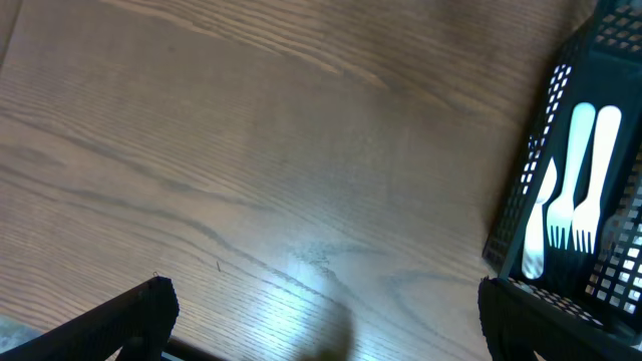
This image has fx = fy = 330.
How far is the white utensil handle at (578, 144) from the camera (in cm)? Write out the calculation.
Physical span ≈ 10.3 cm
Endpoints: (571, 195), (585, 102)
Apparent span = √((585 - 571)² + (195 - 102)²) = 94 px
Depth = focal length × physical span / apparent span = 330 × 10.3 / 94 = 36.2 cm
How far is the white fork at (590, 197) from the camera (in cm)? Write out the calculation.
Physical span ≈ 16.0 cm
Endpoints: (580, 250), (609, 105)
Apparent span = √((609 - 580)² + (250 - 105)²) = 148 px
Depth = focal length × physical span / apparent span = 330 × 16.0 / 148 = 35.7 cm
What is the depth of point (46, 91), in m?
0.439
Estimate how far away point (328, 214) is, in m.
0.392
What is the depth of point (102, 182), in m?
0.428
